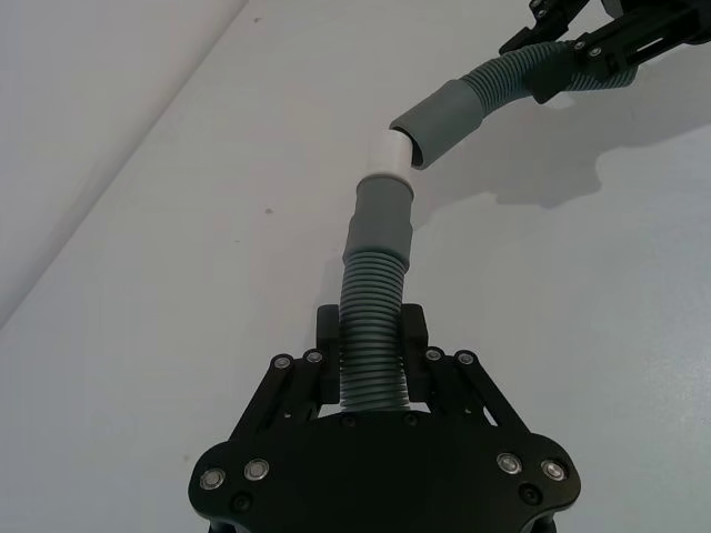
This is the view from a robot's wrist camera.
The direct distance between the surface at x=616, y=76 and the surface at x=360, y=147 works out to 156 mm.
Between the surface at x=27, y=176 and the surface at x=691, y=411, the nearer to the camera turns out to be the surface at x=691, y=411.
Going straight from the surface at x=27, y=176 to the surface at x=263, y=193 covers 195 mm.
